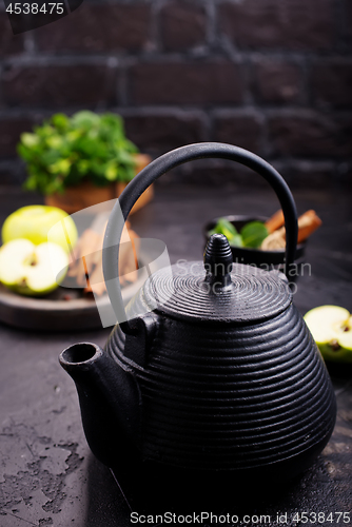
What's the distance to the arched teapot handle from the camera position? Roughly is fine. 41 cm
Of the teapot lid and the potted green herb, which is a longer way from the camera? the potted green herb
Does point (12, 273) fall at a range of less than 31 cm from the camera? no
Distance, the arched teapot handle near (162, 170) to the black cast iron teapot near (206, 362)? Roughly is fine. 11 cm
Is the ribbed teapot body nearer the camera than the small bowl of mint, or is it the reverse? the ribbed teapot body
